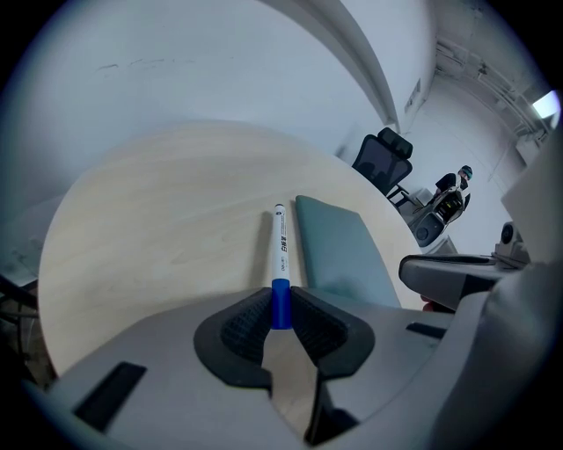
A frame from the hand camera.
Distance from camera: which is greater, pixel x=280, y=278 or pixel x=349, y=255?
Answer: Pixel x=349, y=255.
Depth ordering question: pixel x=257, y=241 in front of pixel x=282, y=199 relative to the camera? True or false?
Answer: True.
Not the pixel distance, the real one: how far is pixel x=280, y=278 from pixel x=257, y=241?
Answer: About 64 millimetres.
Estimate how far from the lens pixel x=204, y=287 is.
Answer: About 111 millimetres.
